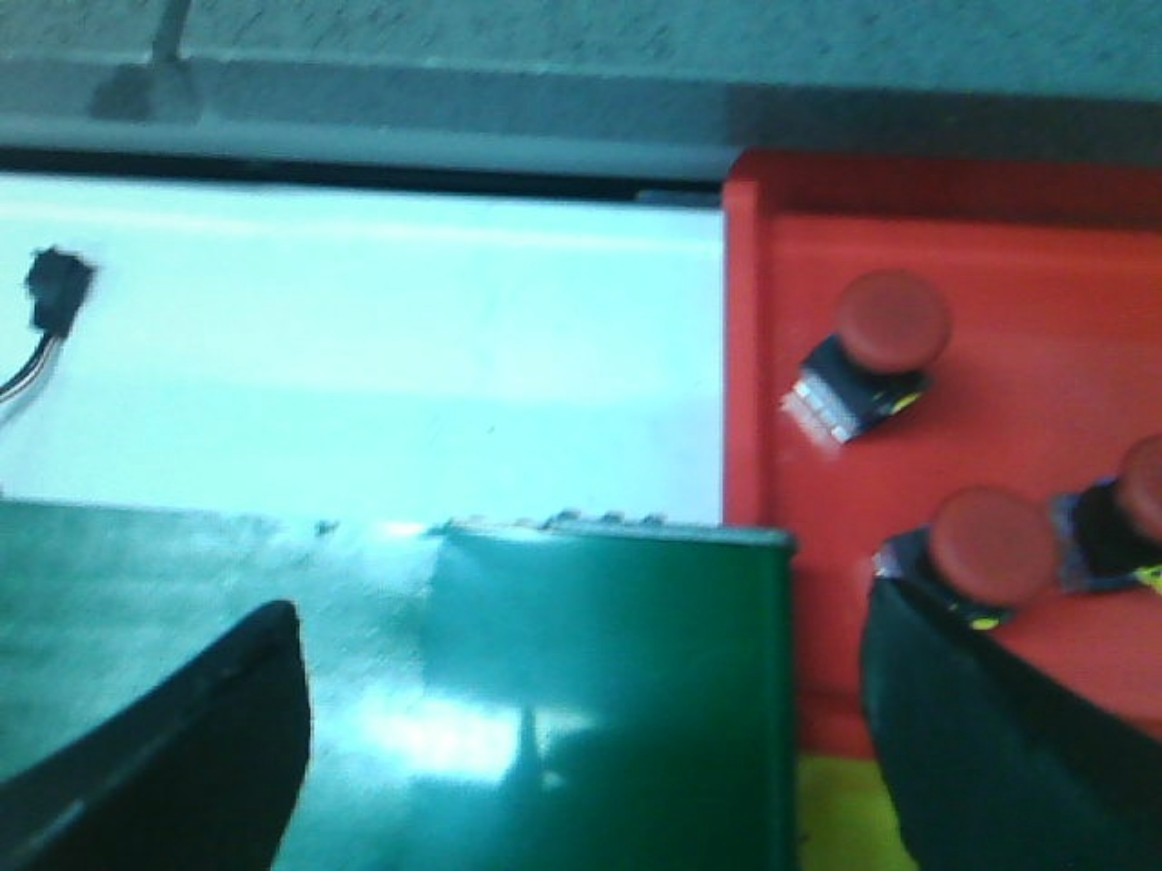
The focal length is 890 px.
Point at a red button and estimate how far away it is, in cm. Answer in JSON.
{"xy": [894, 322], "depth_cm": 30.1}
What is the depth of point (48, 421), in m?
0.382
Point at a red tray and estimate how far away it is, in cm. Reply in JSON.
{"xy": [1043, 254], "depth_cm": 39.2}
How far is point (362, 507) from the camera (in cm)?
36.4
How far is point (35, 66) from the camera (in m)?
0.343
